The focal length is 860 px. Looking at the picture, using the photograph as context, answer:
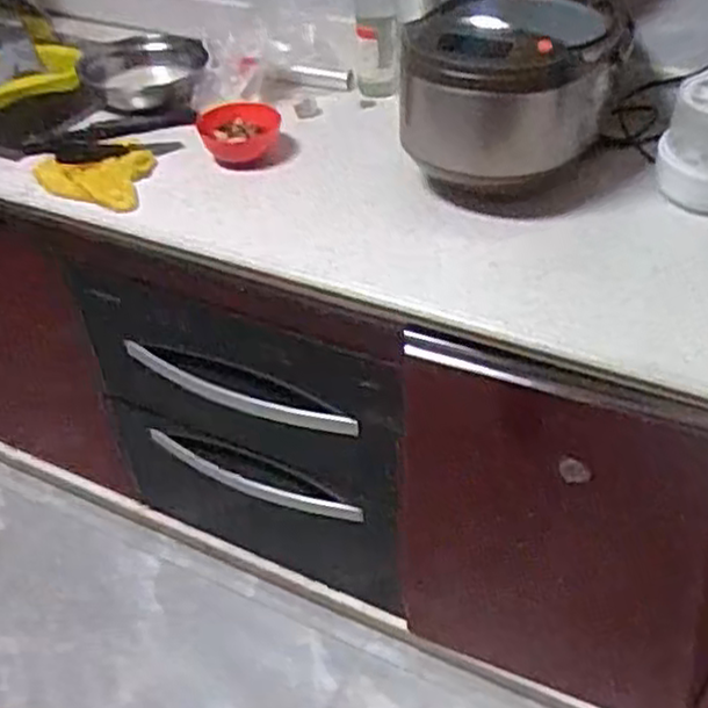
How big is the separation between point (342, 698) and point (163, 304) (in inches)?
29.60

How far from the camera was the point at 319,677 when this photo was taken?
1.51m

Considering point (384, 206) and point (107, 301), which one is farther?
point (107, 301)

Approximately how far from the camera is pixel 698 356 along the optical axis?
910 mm

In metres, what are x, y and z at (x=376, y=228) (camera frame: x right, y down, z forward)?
(0.030, -0.164, 1.137)

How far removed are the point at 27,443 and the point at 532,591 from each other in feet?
3.53

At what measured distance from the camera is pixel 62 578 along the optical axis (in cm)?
167.8

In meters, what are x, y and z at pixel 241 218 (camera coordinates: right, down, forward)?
(-0.147, -0.178, 1.145)

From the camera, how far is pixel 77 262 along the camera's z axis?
1.34 metres

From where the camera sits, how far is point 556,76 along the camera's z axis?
39.85 inches

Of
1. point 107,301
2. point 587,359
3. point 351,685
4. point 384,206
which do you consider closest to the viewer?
point 587,359

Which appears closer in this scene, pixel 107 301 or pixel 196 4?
pixel 107 301

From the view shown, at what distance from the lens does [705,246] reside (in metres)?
1.06

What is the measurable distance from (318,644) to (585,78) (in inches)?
40.51

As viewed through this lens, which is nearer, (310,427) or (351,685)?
(310,427)

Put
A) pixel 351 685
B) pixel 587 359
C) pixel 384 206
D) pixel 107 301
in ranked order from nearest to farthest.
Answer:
1. pixel 587 359
2. pixel 384 206
3. pixel 107 301
4. pixel 351 685

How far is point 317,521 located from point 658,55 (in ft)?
3.03

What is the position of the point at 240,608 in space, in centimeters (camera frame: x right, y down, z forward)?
(-21.0, 47.3, 159.4)

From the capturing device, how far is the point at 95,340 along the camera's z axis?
144.1 centimetres

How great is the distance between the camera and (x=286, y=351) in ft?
3.95

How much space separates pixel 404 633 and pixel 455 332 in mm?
712

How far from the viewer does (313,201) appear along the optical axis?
1.17 metres

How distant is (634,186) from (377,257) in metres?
0.35
